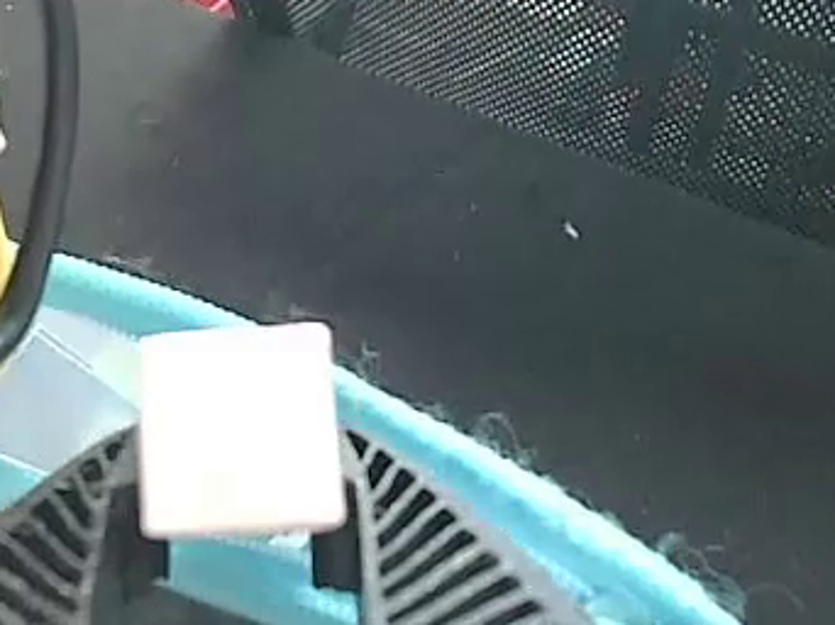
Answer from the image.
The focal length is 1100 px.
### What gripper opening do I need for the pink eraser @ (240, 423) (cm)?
2.1 cm

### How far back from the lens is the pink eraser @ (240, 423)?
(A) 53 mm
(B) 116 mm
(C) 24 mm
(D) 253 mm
(B) 116 mm

